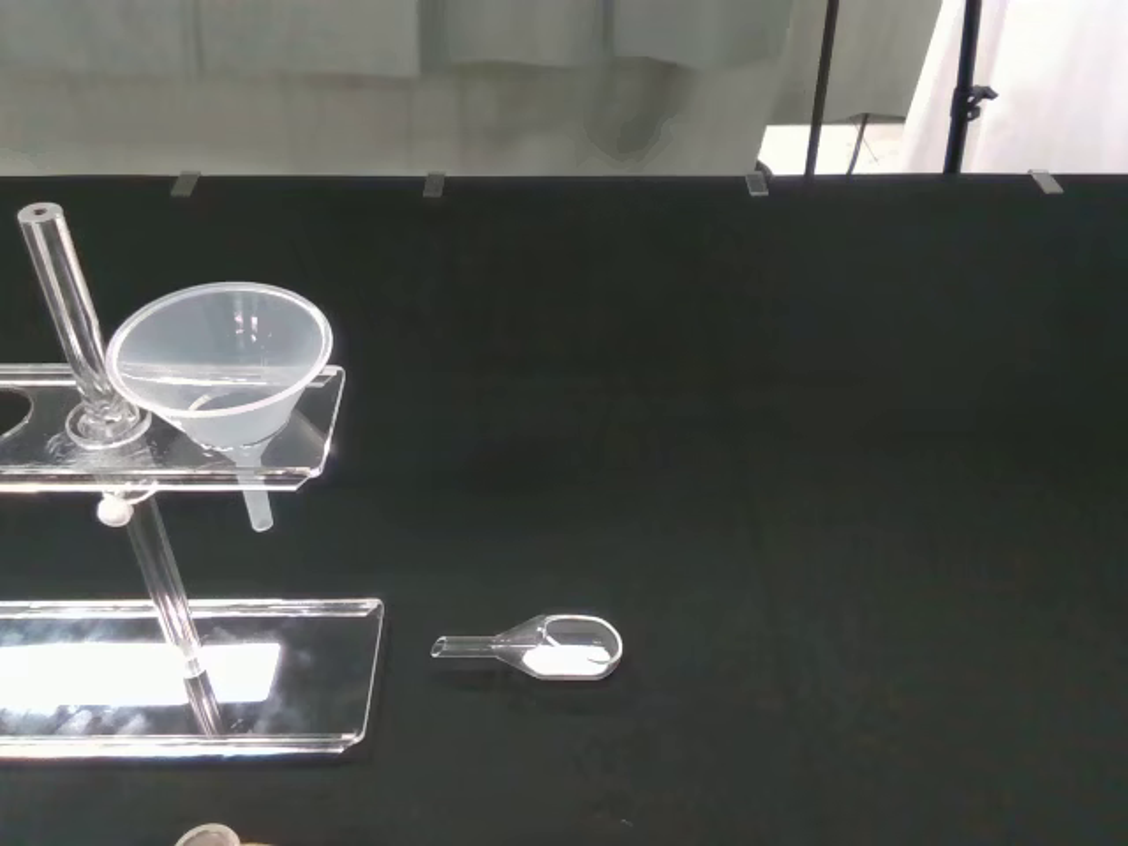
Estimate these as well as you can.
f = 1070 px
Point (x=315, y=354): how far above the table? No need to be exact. Approx. 9 inches.
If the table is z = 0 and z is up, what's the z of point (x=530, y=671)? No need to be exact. Approx. 0 inches.
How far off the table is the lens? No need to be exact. Approx. 19 inches.
